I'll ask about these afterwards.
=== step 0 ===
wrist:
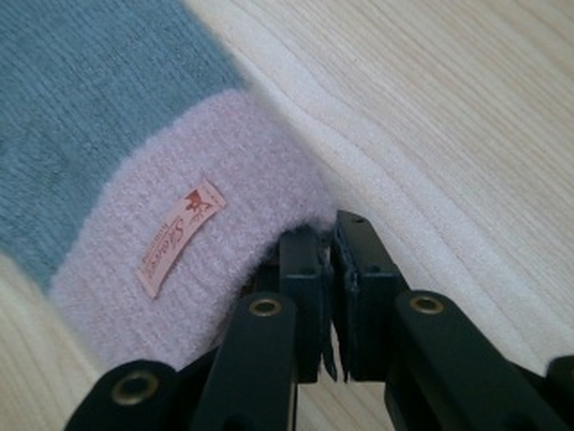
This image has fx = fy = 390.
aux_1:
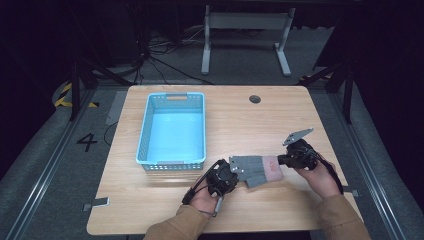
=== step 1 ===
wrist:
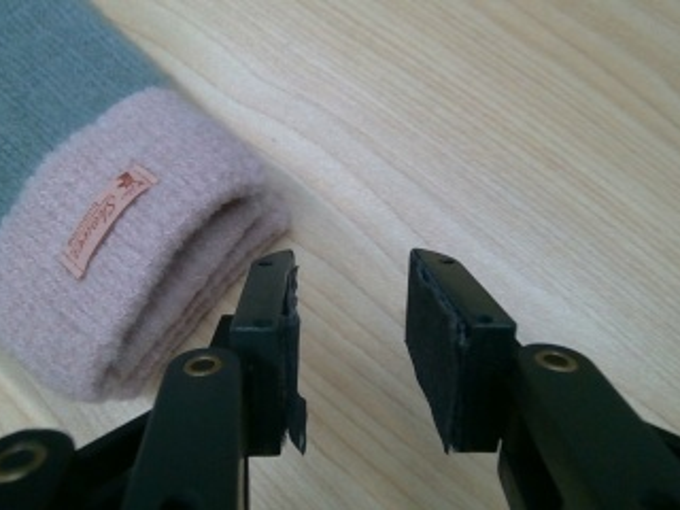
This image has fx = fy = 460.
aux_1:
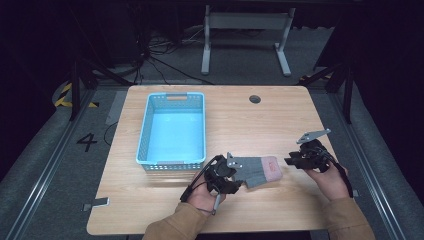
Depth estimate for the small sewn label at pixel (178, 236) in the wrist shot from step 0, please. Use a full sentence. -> The range from the camera to the small sewn label at pixel (178, 236) in the wrist shot from step 0 is 0.106 m.
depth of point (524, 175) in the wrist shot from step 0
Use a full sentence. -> Point (524, 175) in the wrist shot from step 0 lies at roughly 0.149 m from the camera.
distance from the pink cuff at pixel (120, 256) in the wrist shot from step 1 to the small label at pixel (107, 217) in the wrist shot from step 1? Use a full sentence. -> The 3D distance between the pink cuff at pixel (120, 256) in the wrist shot from step 1 and the small label at pixel (107, 217) in the wrist shot from step 1 comes to 0.011 m.
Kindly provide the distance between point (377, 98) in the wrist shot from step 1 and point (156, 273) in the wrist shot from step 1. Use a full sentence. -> The real-world distance between point (377, 98) in the wrist shot from step 1 and point (156, 273) in the wrist shot from step 1 is approximately 0.106 m.
